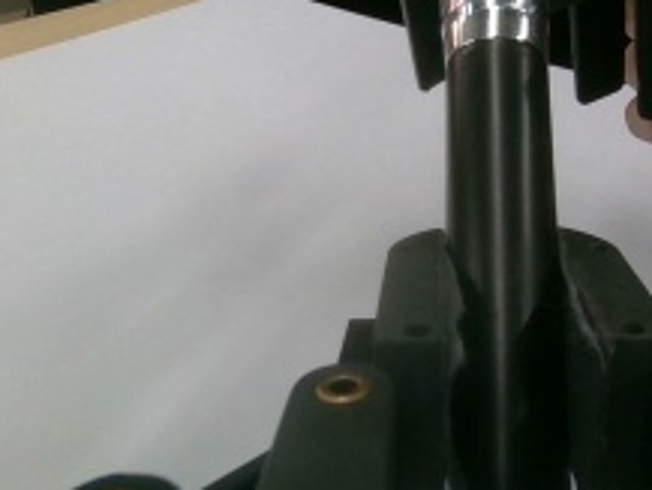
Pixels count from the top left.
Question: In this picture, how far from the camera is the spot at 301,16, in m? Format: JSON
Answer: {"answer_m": 0.554}

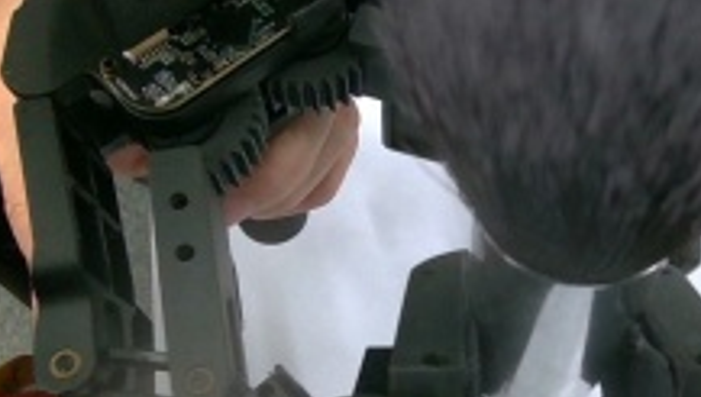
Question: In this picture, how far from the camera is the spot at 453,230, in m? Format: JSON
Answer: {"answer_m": 0.278}

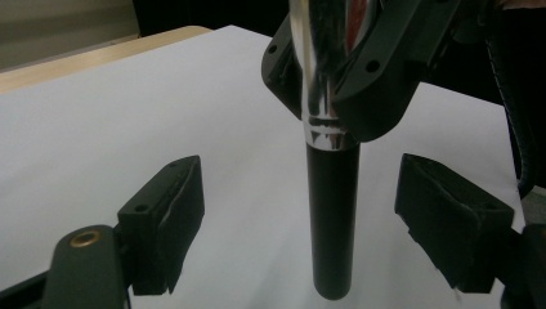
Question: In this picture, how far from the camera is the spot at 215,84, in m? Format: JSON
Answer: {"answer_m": 0.365}

